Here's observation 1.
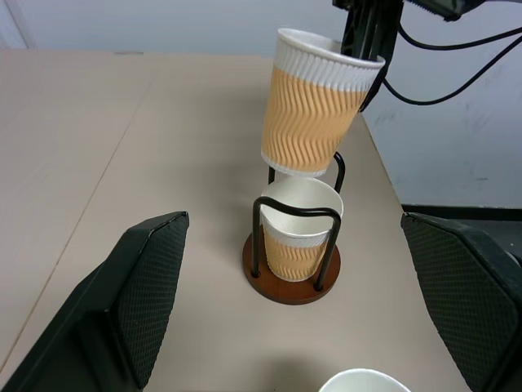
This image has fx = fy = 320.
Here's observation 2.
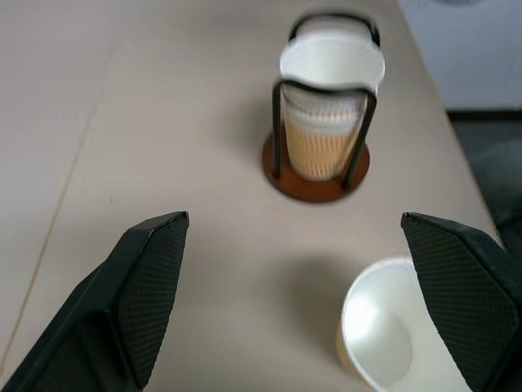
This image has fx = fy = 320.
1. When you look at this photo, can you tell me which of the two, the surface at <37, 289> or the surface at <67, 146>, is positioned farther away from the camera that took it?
surface at <67, 146>
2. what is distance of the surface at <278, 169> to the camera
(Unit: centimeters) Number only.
29.3
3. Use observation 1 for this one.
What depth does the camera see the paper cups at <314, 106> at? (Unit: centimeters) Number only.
21.2
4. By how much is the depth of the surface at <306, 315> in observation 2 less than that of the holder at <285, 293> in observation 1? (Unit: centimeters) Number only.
6.3
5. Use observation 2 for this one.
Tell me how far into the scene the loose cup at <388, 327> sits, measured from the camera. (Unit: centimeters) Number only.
24.2
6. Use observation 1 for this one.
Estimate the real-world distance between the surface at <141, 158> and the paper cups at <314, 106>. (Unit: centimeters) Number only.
32.2
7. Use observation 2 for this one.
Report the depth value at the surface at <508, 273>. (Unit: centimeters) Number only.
6.4
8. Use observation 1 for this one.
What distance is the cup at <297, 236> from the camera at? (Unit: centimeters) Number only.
25.6
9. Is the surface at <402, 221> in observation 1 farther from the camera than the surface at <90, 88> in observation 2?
nope
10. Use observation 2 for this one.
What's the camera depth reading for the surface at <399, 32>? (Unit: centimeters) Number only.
40.8
